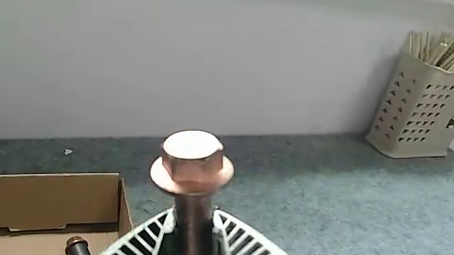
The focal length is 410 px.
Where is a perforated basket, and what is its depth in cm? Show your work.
Location: (432, 94)
Edge pixels: (407, 156), (444, 70)
Apparent size = sqrt((444 - 407)**2 + (156 - 70)**2) = 94 px
True size ~ 15.2 cm
Depth = focal length * true size / apparent size = 410 * 15.2 / 94 = 66.3 cm
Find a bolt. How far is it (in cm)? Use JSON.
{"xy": [193, 212], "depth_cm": 11.5}
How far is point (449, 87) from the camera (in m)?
0.61
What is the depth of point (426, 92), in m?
0.60
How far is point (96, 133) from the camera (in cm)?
53.6
